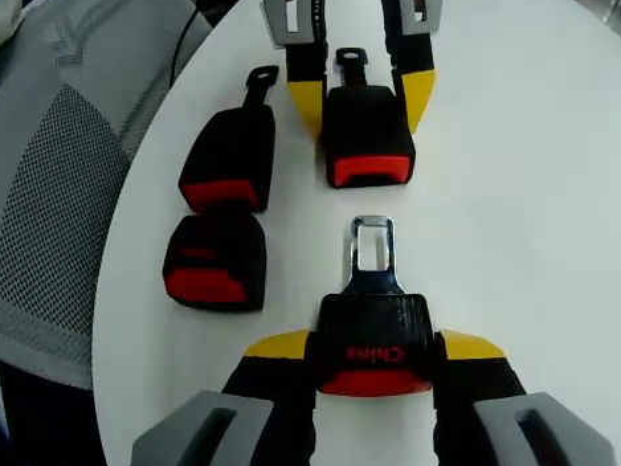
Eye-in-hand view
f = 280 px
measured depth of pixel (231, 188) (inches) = 5.7
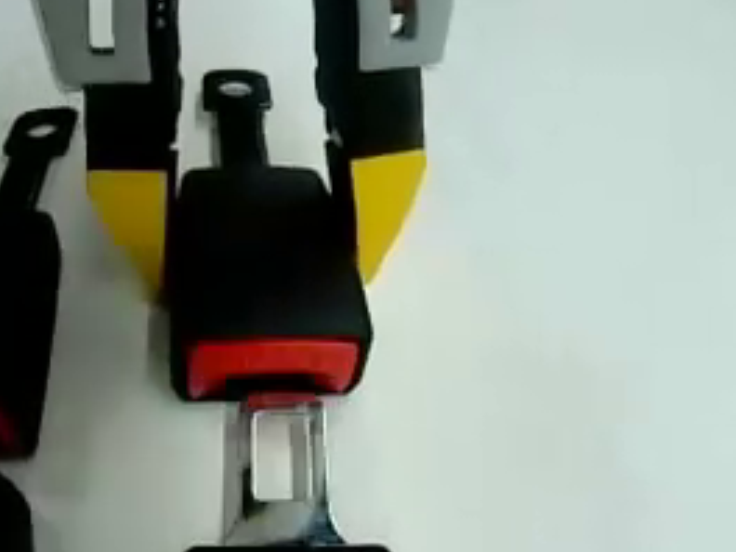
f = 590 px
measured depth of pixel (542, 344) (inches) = 7.9
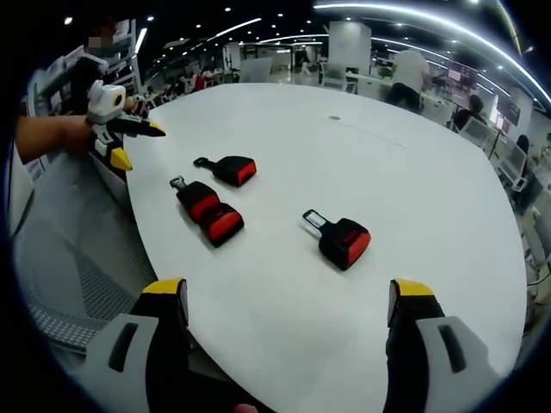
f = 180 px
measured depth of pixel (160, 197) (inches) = 12.1
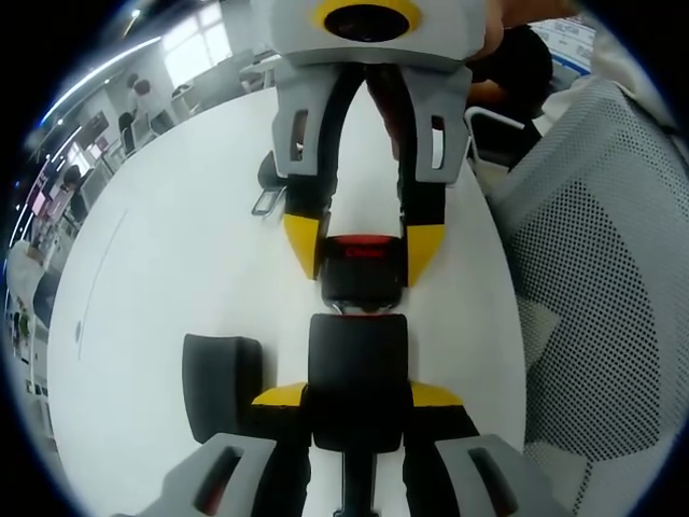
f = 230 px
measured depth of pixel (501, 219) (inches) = 7.1
